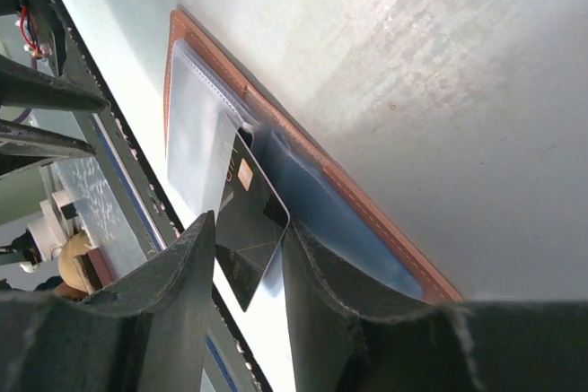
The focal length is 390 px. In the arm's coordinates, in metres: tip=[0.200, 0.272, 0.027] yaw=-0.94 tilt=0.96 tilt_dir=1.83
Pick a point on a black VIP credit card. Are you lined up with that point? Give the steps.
Black VIP credit card: pixel (252, 217)
Going straight down, the gripper lands at: (257, 216)
Offset right in the picture ≈ -0.003 m
Offset up in the picture ≈ -0.003 m
Picture right, in the arm's axes = (cos(yaw), sin(yaw)) = (cos(-0.94), sin(-0.94)) = (0.590, -0.808)
Picture up, in the arm's axes = (-sin(yaw), cos(yaw)) = (0.808, 0.590)
Move = offset right × picture right + offset up × picture up = -0.003 × (0.590, -0.808) + (-0.003) × (0.808, 0.590) = (-0.004, 0.001) m
New position = tip + move = (0.200, 0.272) + (-0.004, 0.001) = (0.196, 0.273) m
Length of the move = √((-0.004)² + 0.001²) = 0.004 m
Lined up (within 0.02 m)? 0.004 < 0.02, so yes
